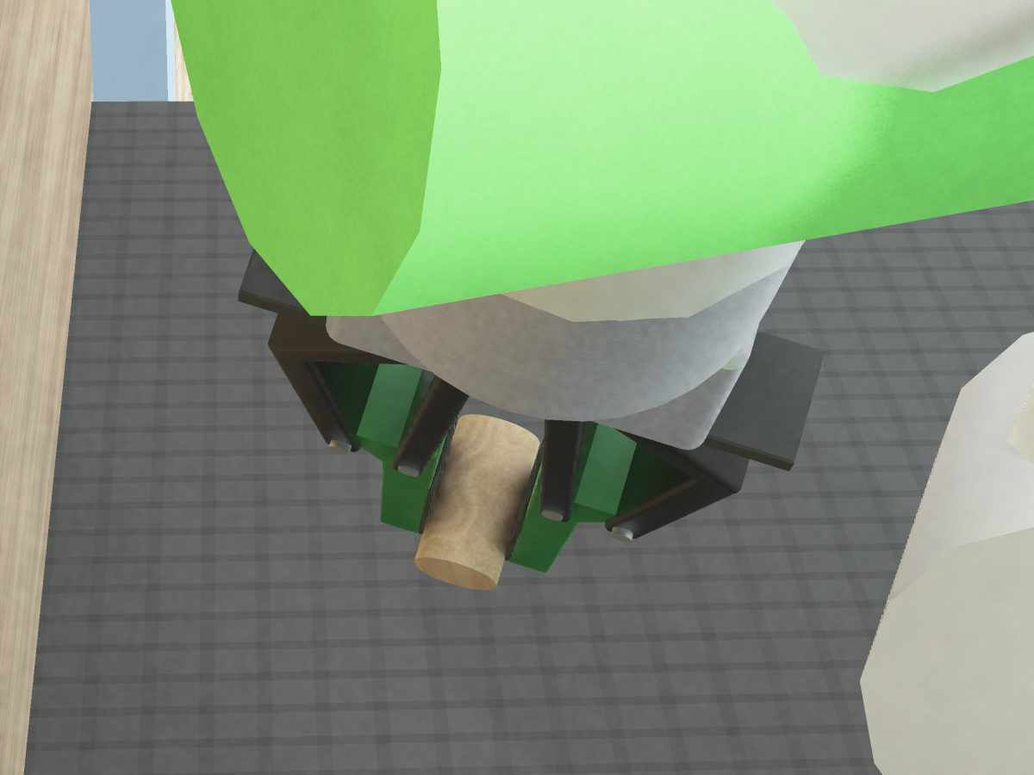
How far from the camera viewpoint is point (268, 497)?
98.7 cm

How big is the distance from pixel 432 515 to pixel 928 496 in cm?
11.3

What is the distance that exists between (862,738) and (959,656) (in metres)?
0.216

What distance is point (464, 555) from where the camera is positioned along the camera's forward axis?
685 millimetres

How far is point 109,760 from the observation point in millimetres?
857

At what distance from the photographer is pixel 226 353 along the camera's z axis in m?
1.074

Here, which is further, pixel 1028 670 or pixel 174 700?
pixel 174 700

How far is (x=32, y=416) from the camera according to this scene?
0.901 metres

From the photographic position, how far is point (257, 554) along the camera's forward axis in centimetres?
95.6

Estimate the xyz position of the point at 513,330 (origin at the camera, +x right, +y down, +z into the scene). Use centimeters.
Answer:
(0.0, -0.9, 46.9)

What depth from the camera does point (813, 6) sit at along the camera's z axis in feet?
1.151

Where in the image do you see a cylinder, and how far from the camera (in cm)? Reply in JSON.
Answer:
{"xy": [476, 502], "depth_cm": 68.8}

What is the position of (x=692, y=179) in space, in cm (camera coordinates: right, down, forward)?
(2.1, -2.5, 36.5)

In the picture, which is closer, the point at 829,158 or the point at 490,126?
the point at 490,126

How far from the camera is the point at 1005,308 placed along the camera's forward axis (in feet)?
3.686

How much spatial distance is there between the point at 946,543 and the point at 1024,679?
0.034 metres

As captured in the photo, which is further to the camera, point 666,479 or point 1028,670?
point 1028,670

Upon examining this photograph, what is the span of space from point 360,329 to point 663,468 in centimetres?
8.9
